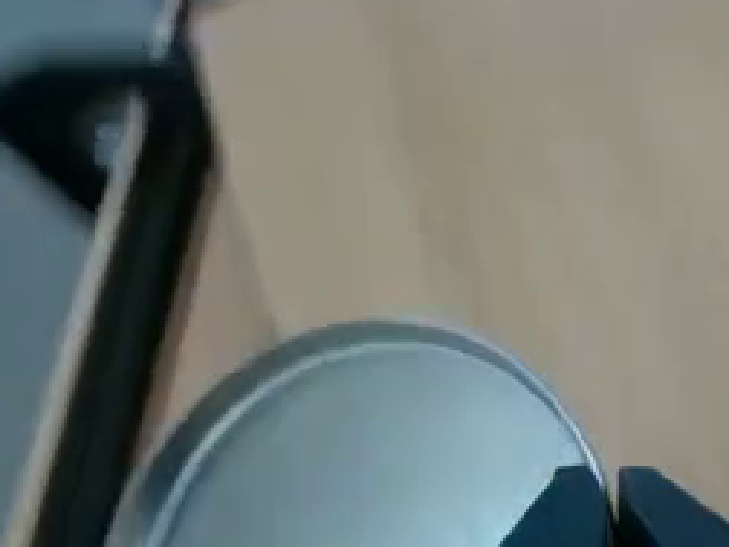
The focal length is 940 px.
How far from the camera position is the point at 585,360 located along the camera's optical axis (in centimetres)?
26.4

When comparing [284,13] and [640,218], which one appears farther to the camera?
[284,13]

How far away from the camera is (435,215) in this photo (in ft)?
1.003

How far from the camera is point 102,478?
13.55 inches

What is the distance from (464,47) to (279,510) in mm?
240

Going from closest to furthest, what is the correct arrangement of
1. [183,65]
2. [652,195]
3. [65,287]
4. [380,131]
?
[652,195] < [380,131] < [183,65] < [65,287]

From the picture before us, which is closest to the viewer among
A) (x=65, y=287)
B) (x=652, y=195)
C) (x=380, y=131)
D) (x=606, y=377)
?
(x=606, y=377)

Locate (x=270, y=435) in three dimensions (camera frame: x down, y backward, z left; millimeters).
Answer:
(22, -130, 12)

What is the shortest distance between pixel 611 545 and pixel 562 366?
187 millimetres

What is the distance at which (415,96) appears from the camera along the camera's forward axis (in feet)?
1.084

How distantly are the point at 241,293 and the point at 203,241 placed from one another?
0.031m

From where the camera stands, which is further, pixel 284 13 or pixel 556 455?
pixel 284 13

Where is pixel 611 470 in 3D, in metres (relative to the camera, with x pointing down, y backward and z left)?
(0.054, -0.247, -0.068)

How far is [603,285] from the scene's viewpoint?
0.273 meters

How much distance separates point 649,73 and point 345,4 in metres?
0.120

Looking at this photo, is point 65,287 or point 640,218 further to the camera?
point 65,287

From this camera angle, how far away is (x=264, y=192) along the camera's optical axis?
1.097ft

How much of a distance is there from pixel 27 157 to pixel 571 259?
26.4cm

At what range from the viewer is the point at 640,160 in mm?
288

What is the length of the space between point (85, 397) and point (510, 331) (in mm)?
167

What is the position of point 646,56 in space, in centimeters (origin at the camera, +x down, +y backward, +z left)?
(-7.2, -30.5, -9.4)

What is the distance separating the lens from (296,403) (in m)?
0.130

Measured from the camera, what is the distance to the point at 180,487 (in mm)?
132
